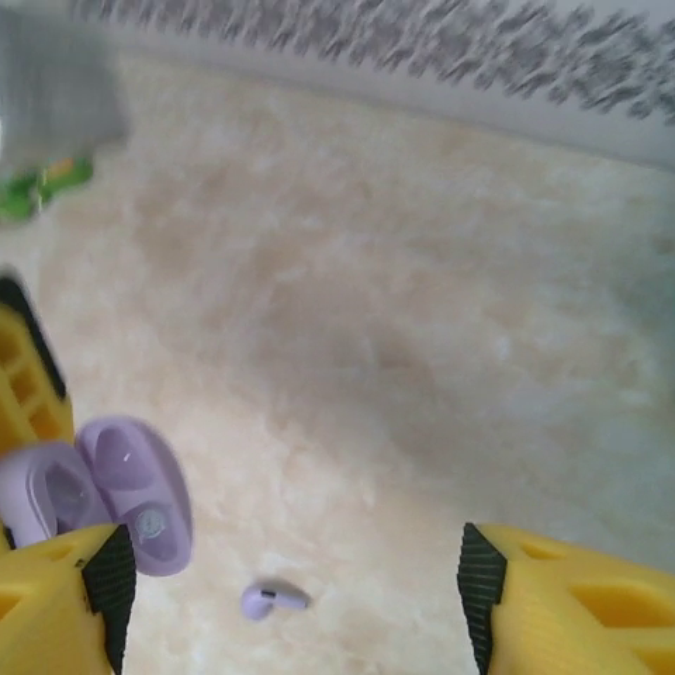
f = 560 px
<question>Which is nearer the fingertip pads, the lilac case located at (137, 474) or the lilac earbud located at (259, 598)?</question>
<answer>lilac case</answer>
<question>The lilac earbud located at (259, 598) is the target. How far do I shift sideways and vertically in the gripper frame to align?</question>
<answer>left 1.8 cm, down 16.1 cm</answer>
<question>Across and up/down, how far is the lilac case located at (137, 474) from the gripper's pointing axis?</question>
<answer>left 4.2 cm, down 2.2 cm</answer>
